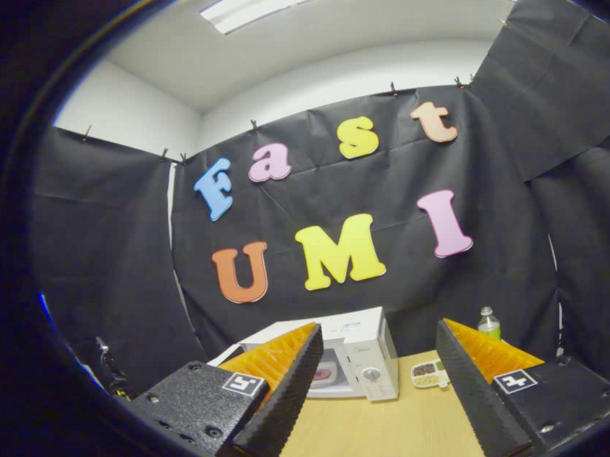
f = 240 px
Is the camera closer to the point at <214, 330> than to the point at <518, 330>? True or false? false
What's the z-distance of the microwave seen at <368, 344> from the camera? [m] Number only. 0.439
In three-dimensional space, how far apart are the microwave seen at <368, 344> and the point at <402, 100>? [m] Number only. 1.171
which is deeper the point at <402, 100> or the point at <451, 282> point at <402, 100>
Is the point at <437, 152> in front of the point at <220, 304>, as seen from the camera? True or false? true
